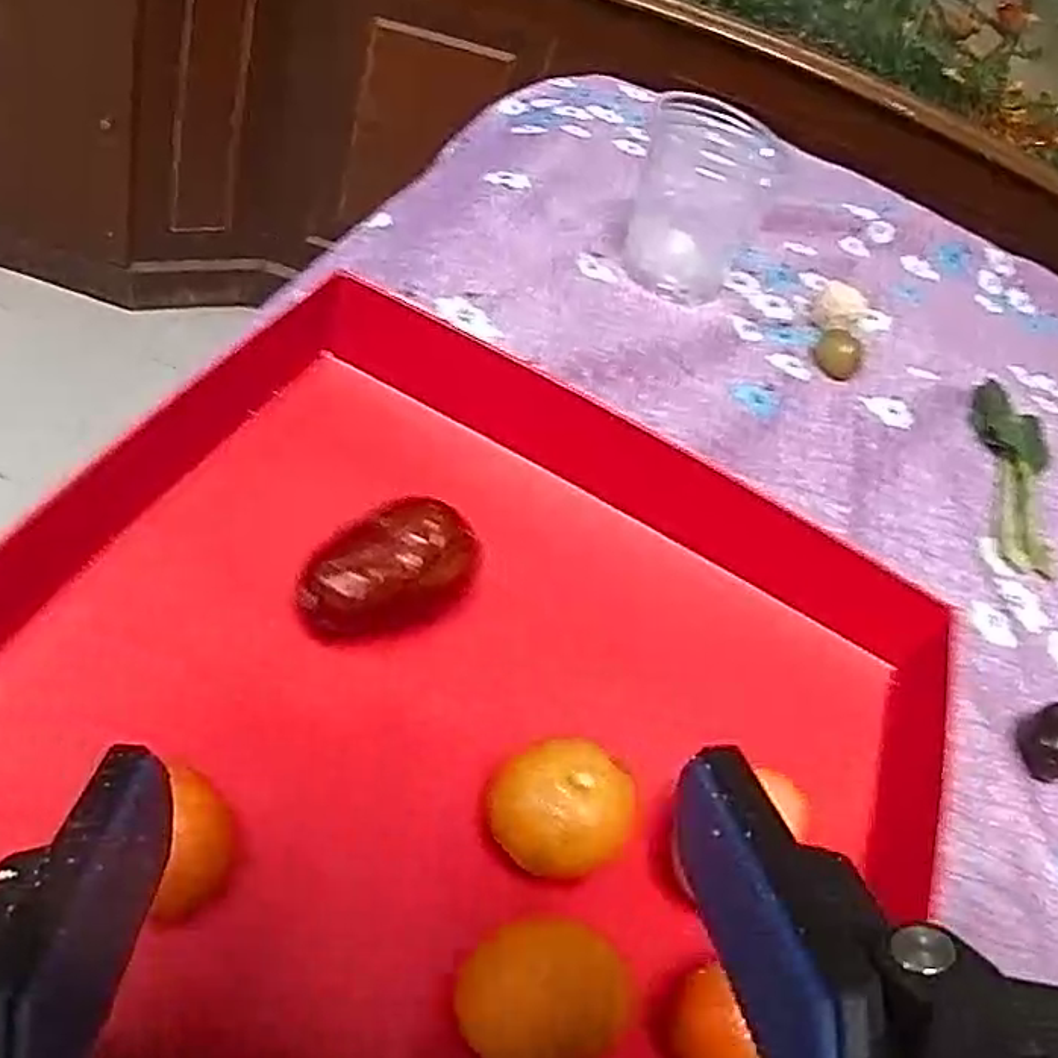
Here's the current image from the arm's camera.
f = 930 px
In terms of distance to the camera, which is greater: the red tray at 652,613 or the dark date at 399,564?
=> red tray
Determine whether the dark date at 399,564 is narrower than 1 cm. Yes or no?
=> no
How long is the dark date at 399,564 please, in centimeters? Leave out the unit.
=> 4.8
